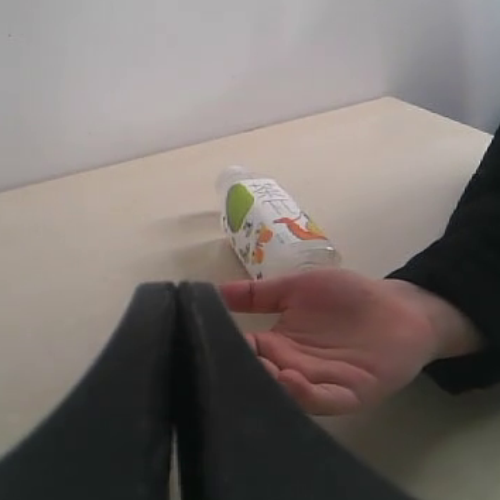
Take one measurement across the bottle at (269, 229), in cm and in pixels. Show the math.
Real size ~ 7.0 cm
Edge pixels: (237, 257), (298, 205)
Size in pixels = sqrt((298 - 237)**2 + (257 - 205)**2) = 80 px
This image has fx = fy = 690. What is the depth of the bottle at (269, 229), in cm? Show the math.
Distance from the camera = focal length * real size / size in pixels = 690 * 7.0 / 80 = 60.4 cm
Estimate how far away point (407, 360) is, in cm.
37.8
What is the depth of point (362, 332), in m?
0.386
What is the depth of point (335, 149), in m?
0.880
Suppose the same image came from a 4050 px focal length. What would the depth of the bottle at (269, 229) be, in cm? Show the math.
Distance from the camera = focal length * real size / size in pixels = 4050 * 7.0 / 80 = 354.4 cm
